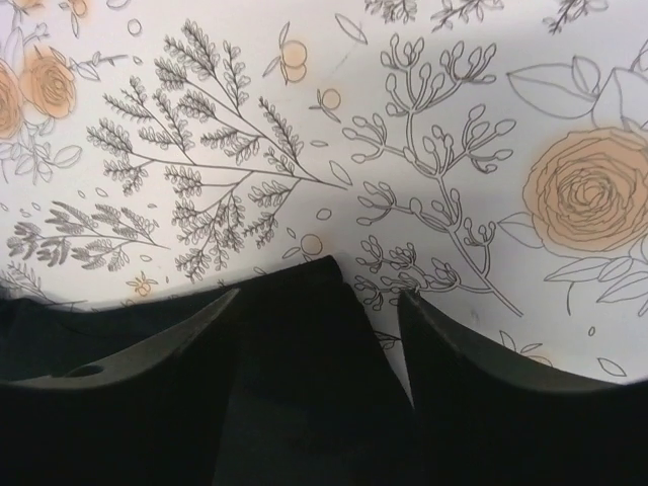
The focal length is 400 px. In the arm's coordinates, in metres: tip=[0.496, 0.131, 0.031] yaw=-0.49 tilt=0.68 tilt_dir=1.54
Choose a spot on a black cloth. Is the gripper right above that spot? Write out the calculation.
Black cloth: pixel (320, 414)
Going straight down, the gripper lands at: (330, 287)
Offset right in the image ≈ -0.003 m
Offset up in the image ≈ -0.058 m
Image right, in the arm's axes = (cos(yaw), sin(yaw)) = (cos(-0.49), sin(-0.49)) = (0.882, -0.471)
Image up, in the arm's axes = (-sin(yaw), cos(yaw)) = (0.471, 0.882)
Move = offset right * image right + offset up * image up = -0.003 * (0.882, -0.471) + (-0.058) * (0.471, 0.882) = (-0.030, -0.050) m
New position = tip + move = (0.496, 0.131) + (-0.030, -0.050) = (0.466, 0.081) m
Distance to move = sqrt((-0.030)^2 + (-0.050)^2) = 0.058 m
Lined up (within 0.02 m)? 0.058 >= 0.02, so no
